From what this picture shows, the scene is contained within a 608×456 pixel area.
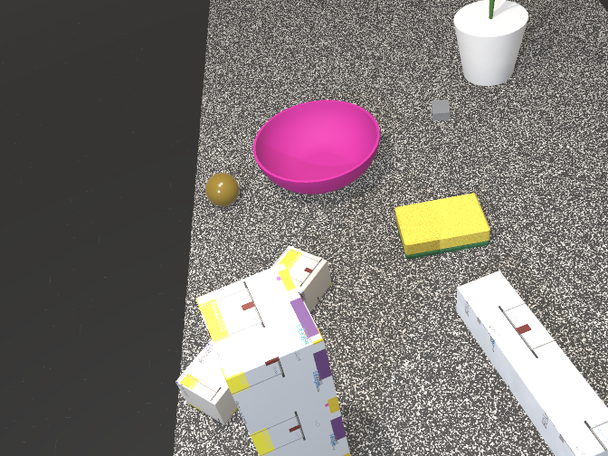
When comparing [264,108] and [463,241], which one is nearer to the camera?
[463,241]

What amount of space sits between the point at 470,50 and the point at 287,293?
519 millimetres

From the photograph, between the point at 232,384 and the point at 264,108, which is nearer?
the point at 232,384

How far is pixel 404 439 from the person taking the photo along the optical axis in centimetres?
56.7

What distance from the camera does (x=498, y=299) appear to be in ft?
1.980

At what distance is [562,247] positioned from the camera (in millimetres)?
681

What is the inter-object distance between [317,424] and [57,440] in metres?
1.079

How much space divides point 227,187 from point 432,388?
325 mm

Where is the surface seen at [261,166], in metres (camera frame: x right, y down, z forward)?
(-0.048, -0.069, 0.761)

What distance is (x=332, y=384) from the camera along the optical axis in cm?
46.0

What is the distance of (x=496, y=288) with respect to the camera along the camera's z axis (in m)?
0.612

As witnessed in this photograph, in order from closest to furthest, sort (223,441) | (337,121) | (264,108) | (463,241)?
(223,441)
(463,241)
(337,121)
(264,108)

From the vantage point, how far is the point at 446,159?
2.608 feet

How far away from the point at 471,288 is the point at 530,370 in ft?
0.308

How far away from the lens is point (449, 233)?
0.683 metres

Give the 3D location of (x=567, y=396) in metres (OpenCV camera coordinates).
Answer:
(0.204, 0.131, 0.531)

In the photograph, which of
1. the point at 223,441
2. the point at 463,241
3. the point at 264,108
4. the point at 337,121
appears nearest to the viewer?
the point at 223,441

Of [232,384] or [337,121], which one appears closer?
[232,384]

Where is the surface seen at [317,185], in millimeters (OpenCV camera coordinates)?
(14, -46, 735)

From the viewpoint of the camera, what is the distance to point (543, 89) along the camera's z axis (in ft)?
2.810

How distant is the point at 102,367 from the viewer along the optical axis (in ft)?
4.903

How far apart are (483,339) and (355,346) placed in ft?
0.383

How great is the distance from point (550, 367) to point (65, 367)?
1.227m
